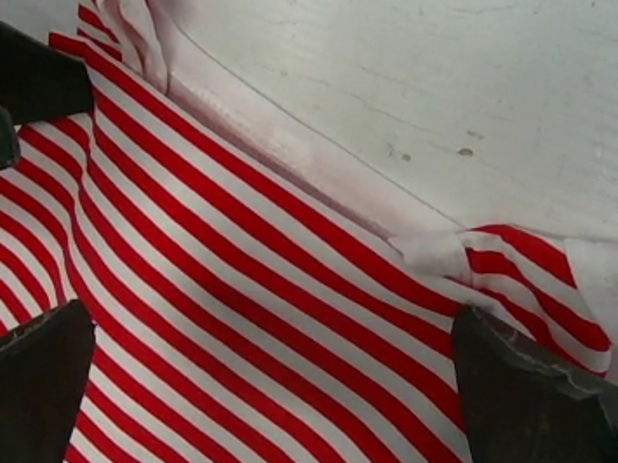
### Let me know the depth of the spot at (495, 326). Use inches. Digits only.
5.1

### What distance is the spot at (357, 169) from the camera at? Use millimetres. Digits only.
169

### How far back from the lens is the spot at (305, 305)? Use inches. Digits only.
7.1

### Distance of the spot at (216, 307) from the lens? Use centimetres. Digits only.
19.8

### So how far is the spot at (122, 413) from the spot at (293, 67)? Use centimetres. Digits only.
12.6

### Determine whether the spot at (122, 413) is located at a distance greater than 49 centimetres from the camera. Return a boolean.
False

